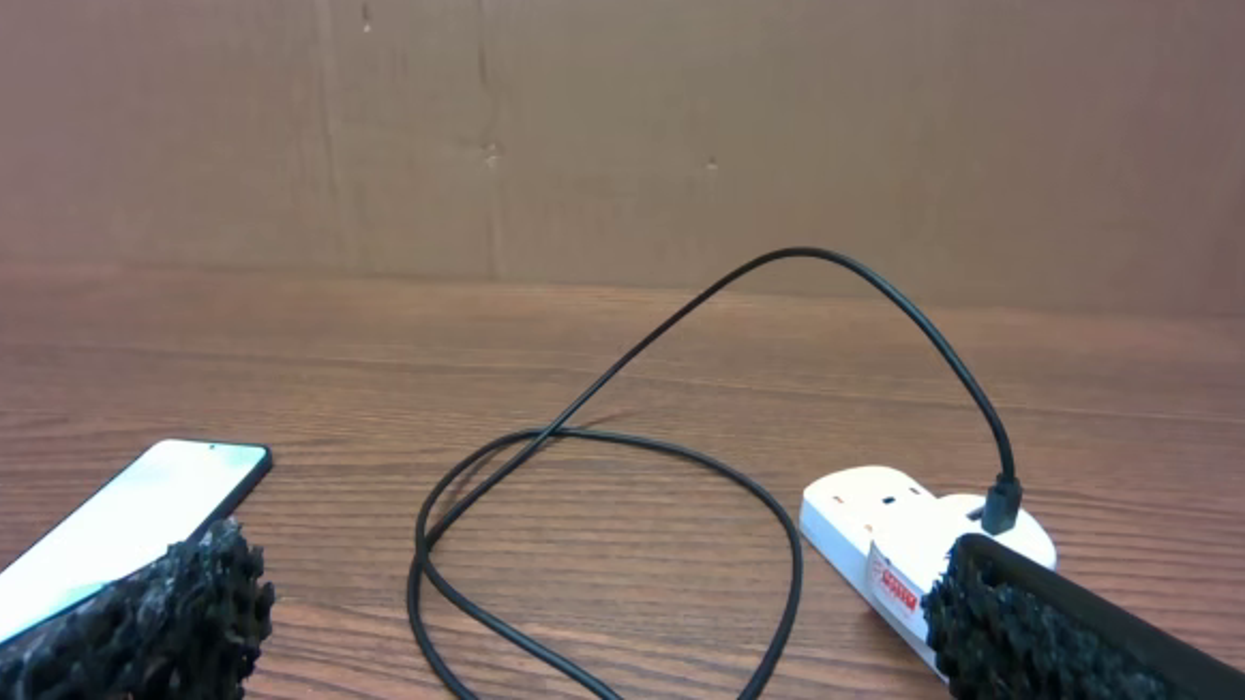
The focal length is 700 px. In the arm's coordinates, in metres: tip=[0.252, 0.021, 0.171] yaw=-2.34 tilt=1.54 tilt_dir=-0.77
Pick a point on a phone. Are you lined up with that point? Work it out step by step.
Phone: at (189, 478)
Going straight down, the gripper lands: below the image
Error right in the image ≈ -0.230 m
Error up in the image ≈ 0.226 m
Image right, in the arm's axes = (cos(yaw), sin(yaw)) = (cos(-2.34), sin(-2.34)) = (-0.696, -0.718)
Image up, in the arm's axes = (-sin(yaw), cos(yaw)) = (0.718, -0.696)
Move = error right × image right + error up × image up = -0.230 × (-0.696, -0.718) + 0.226 × (0.718, -0.696) = (0.322, 0.008) m
New position = tip + move = (0.252, 0.021) + (0.322, 0.008) = (0.574, 0.029) m
Distance to move = √(0.322² + 0.008²) = 0.322 m
Lined up (within 0.02 m)? 0.322 ≥ 0.02, so no
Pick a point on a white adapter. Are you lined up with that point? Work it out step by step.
White adapter: at (879, 525)
Going straight down, the gripper lands: below the image
Error right in the image ≈ 0.115 m
Error up in the image ≈ 0.156 m
Image right, in the arm's axes = (cos(yaw), sin(yaw)) = (cos(-2.34), sin(-2.34)) = (-0.696, -0.718)
Image up, in the arm's axes = (-sin(yaw), cos(yaw)) = (0.718, -0.696)
Move = error right × image right + error up × image up = 0.115 × (-0.696, -0.718) + 0.156 × (0.718, -0.696) = (0.032, -0.191) m
New position = tip + move = (0.252, 0.021) + (0.032, -0.191) = (0.284, -0.170) m
Distance to move = √(0.032² + (-0.191)²) = 0.194 m
Lined up (within 0.02 m)? 0.194 ≥ 0.02, so no
